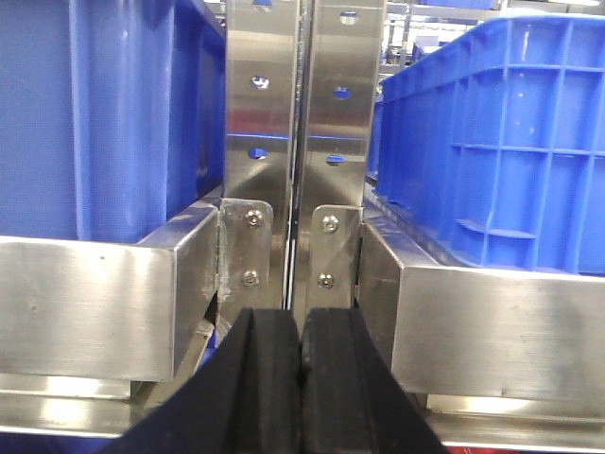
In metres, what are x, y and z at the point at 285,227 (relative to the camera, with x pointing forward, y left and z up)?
(0.350, 0.005, -0.015)

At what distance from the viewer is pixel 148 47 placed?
280 mm

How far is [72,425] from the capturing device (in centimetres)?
26.7

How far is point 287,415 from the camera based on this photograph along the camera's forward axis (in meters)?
0.079

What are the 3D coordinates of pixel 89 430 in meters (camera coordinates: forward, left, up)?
(0.266, 0.115, -0.126)

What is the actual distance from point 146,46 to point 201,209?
120 millimetres

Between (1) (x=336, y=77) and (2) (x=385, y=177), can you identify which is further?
(2) (x=385, y=177)

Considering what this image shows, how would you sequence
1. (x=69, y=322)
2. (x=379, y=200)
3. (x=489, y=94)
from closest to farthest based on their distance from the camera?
(x=69, y=322) < (x=489, y=94) < (x=379, y=200)

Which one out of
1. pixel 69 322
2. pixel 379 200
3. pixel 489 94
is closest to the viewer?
pixel 69 322

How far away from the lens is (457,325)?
9.59 inches

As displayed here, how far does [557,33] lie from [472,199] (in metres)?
0.107

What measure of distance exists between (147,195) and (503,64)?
0.231 metres

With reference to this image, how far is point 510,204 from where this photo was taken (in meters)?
0.283

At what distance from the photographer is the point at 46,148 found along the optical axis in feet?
0.855

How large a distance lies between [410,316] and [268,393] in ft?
0.579

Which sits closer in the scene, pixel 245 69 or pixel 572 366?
pixel 572 366

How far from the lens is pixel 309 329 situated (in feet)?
0.318

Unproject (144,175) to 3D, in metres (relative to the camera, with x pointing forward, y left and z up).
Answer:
(0.292, 0.092, 0.020)

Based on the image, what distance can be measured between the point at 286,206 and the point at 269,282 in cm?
6.2

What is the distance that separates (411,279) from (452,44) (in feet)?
0.655

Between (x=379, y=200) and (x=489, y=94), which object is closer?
(x=489, y=94)

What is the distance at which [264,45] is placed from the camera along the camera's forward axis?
1.018ft

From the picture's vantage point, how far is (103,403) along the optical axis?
0.281 meters
